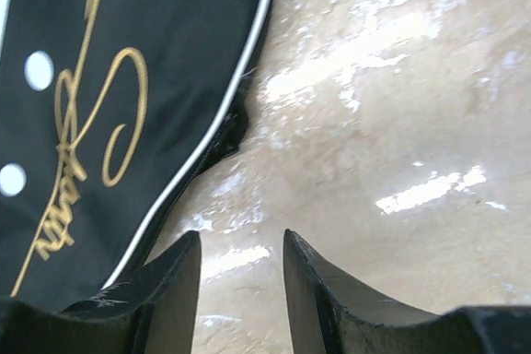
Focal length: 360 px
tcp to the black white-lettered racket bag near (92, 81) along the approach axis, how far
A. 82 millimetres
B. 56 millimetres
A. 82 millimetres
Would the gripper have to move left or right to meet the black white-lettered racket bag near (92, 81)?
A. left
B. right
A. left
